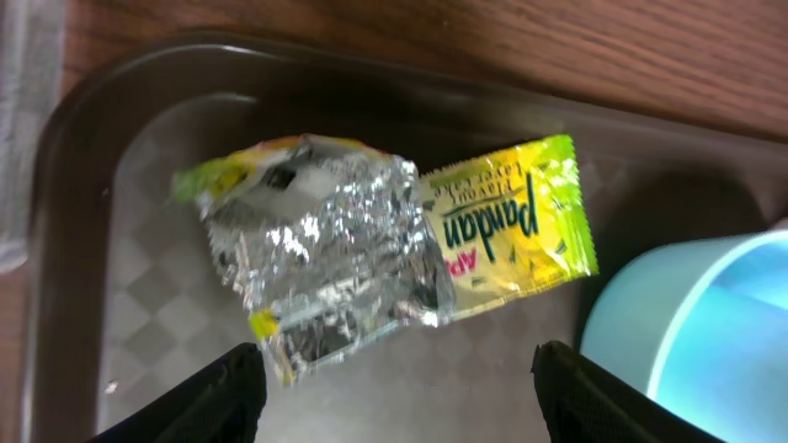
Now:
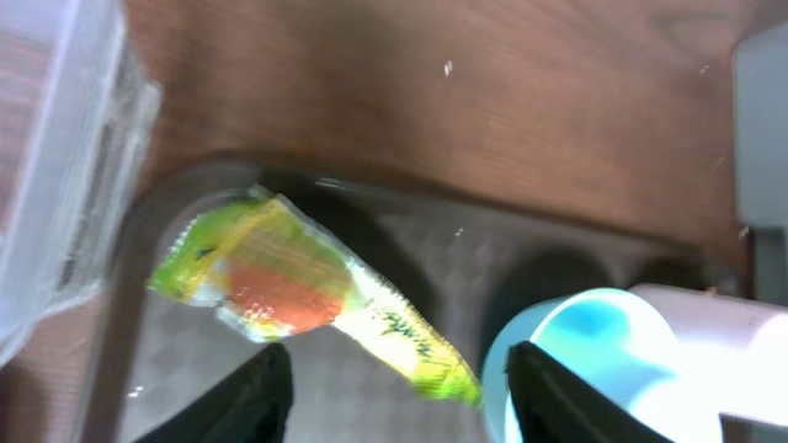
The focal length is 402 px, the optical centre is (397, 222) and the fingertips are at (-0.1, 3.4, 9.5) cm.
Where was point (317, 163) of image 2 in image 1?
[346, 43]
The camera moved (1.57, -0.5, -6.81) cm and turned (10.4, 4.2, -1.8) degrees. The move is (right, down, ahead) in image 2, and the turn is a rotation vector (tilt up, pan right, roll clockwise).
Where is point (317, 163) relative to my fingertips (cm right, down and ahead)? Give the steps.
Same point in image 1: (346, 43)
Lens distortion: small
Without the rotation = (346, 43) rotated by (-10.4, -4.2, 1.8) degrees = (324, 121)
Shift in y = 121 − 163 = -42 px
Pixels from centre = 121 − 222 = -101 px
Depth = (focal length × move down − pixels from centre × move ahead) ÷ shift = (402 × (-0.5) − (-101) × (-6.81)) ÷ (-42) = (-201 − 687.81) ÷ (-42) = -888.81 ÷ (-42) = 21.2 cm
Right of the camera = (x − centre x) × depth ÷ focal length = (317 − 397) × 21.2 ÷ 402 = -4.2 cm
Down from the camera = (y − centre y) × depth ÷ focal length = (163 − 222) × 21.2 ÷ 402 = -3.1 cm
From the fingertips = (right, down, depth) − fingertips = (-4.2, -3.1, 21.2) − (-0.1, 3.4, 9.5) = (-4.1, -6.5, 11.7) cm
Is that point where the fingertips would close? no
